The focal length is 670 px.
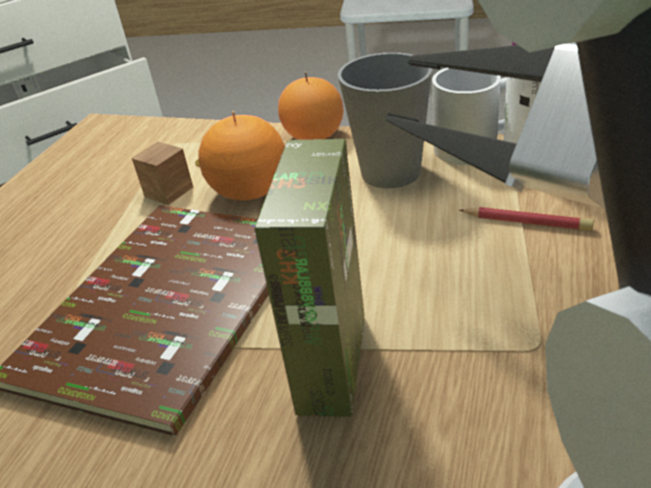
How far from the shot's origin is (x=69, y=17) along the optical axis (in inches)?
59.28

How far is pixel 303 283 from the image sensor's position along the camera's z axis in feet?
1.226

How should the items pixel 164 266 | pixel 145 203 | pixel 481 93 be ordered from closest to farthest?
pixel 164 266
pixel 481 93
pixel 145 203

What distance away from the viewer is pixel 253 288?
0.540 m

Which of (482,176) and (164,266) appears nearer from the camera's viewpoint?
(164,266)

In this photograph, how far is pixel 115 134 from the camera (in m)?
0.818

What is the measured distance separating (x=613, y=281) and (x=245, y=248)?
0.304 meters

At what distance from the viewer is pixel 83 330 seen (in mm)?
523

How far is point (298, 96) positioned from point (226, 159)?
0.134 metres

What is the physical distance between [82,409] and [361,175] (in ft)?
1.112

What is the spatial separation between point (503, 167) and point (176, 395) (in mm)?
264

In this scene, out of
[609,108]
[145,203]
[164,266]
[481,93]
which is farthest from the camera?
[145,203]

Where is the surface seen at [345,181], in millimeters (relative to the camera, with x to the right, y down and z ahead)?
(12, -39, 418)

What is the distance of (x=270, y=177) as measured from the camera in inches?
24.92

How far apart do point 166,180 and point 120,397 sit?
10.22 inches

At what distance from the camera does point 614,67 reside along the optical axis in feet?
0.665

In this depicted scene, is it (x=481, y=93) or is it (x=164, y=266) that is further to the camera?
(x=481, y=93)

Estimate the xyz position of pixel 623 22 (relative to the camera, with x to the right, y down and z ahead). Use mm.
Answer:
(87, -65, 192)

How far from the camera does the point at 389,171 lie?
0.641 meters

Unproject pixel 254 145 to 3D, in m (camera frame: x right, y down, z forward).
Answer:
(-0.065, -0.090, 0.617)

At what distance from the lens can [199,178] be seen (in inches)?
27.96

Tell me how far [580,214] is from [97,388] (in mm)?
422
